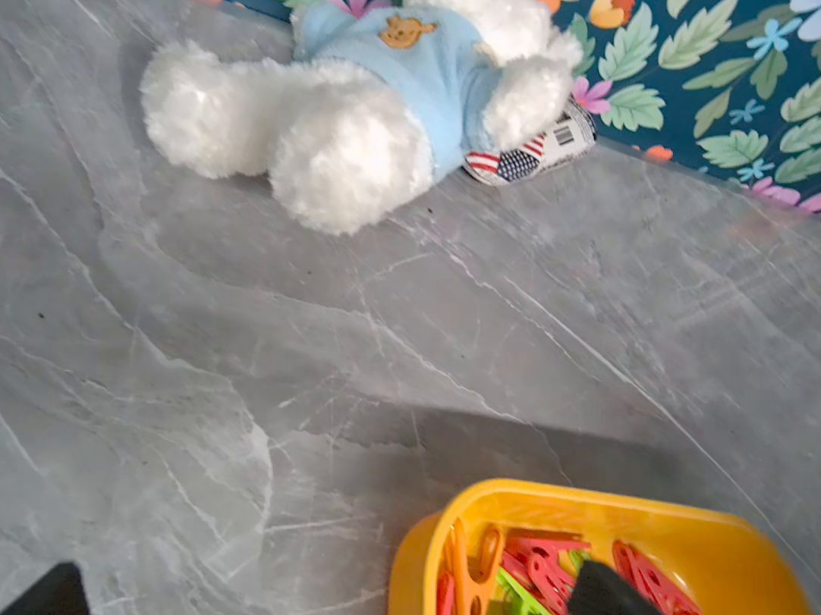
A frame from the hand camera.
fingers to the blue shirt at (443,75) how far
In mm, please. The straight-line distance between the gripper tips and the blue shirt at (443,75) is 287 mm.
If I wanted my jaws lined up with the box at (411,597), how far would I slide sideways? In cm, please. The left/right gap between the gripper fingers and the box at (411,597) measures 3.3 cm right.
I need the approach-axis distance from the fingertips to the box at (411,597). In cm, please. The fingertips would draw level with the box at (411,597) after a forward move of 8.9 cm.
